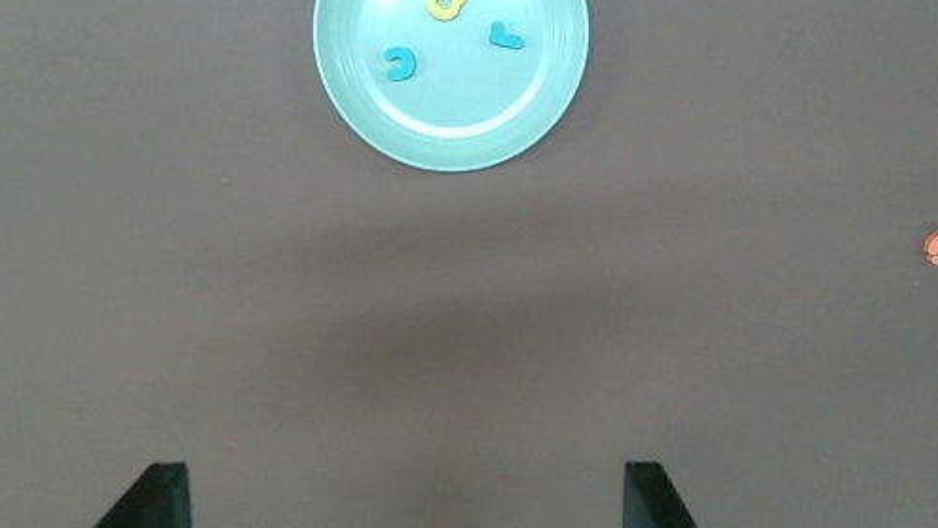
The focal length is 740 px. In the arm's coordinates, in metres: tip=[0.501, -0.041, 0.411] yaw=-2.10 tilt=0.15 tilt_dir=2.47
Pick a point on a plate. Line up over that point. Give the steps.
Plate: at (452, 16)
Going straight down, the gripper lands at: (453, 156)
Gap right in the picture ≈ 0.001 m
Gap up in the picture ≈ 0.103 m
Picture right, in the arm's axes = (cos(yaw), sin(yaw)) = (cos(-2.10), sin(-2.10)) = (-0.505, -0.863)
Picture up, in the arm's axes = (-sin(yaw), cos(yaw)) = (0.863, -0.505)
Move = gap right × picture right + gap up × picture up = 0.001 × (-0.505, -0.863) + 0.103 × (0.863, -0.505) = (0.088, -0.053) m
Target = tip + move = (0.501, -0.041) + (0.088, -0.053) = (0.589, -0.094) m
Length of the move = √(0.088² + (-0.053)²) = 0.103 m
Lined up before the move (within 0.02 m)? 0.103 ≥ 0.02, so no
